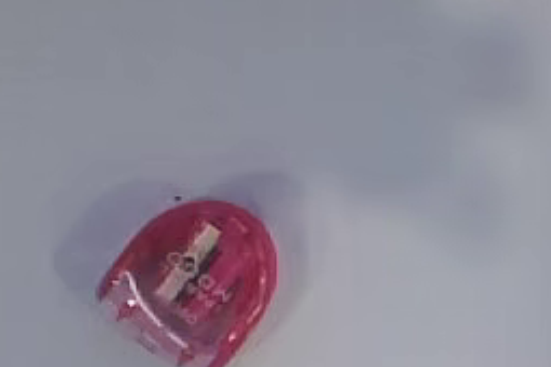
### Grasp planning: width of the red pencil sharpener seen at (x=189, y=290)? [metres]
0.036m.

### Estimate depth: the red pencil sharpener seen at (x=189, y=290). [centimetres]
25.5cm.

